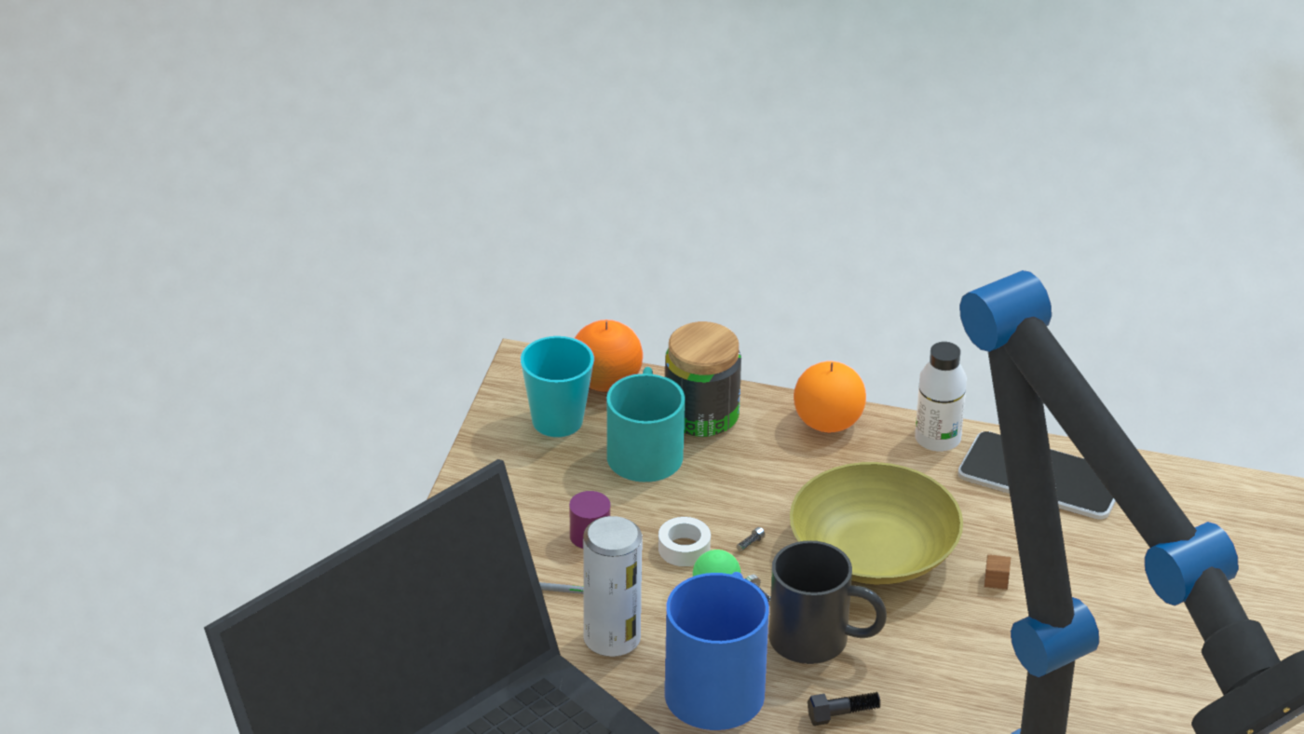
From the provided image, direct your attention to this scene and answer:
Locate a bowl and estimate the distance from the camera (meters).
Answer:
(879, 519), 3.240 meters

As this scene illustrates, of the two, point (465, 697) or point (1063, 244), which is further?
point (1063, 244)

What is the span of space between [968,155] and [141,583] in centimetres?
151.1

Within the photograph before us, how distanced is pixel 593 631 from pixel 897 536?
1.097ft

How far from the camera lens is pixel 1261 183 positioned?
5.08 m

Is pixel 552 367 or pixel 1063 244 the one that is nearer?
pixel 552 367

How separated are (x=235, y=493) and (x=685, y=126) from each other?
106.2 centimetres

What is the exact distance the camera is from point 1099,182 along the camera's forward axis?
5.08 meters

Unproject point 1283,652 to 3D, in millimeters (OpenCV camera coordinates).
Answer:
(587, 265, 3110)

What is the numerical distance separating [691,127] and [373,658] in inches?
92.12

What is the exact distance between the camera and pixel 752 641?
2968mm

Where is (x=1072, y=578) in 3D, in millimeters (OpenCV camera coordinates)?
(400, 202, 3184)

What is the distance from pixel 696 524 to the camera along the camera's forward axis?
10.526 feet

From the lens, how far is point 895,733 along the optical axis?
3022 mm

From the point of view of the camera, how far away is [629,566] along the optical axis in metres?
3.02

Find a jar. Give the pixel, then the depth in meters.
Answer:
[706,375], 3.287 meters

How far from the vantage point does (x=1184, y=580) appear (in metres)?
2.69

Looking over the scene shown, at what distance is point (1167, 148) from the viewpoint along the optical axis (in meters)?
5.15

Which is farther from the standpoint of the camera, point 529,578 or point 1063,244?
point 1063,244
